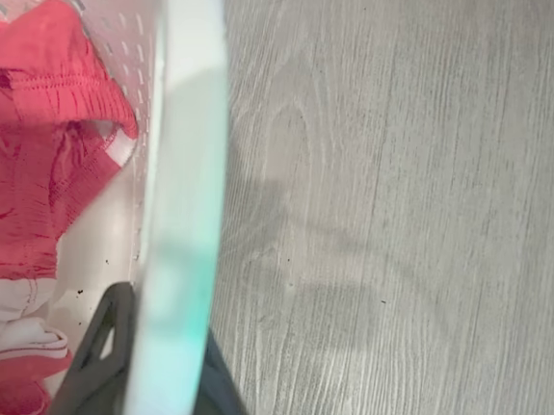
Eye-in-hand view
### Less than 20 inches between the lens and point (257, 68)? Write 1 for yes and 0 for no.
1

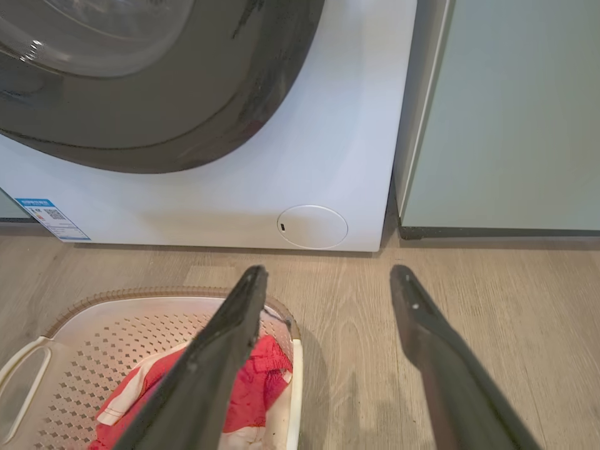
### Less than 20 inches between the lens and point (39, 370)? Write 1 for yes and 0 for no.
1

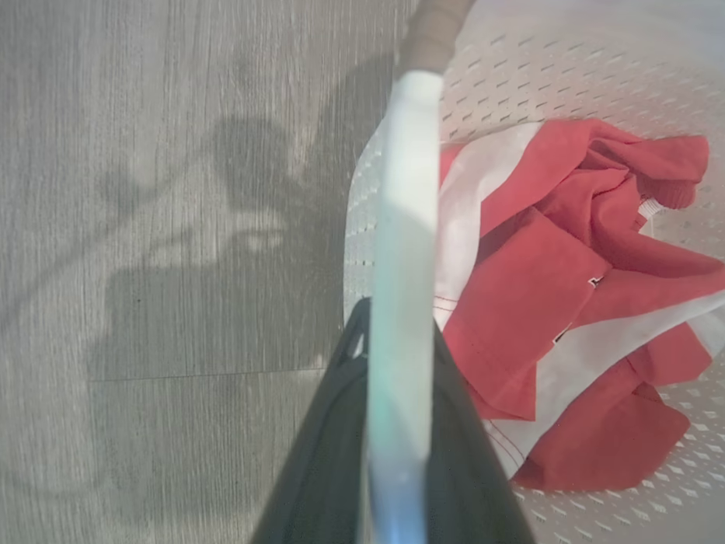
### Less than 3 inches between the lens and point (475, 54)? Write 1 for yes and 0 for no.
0

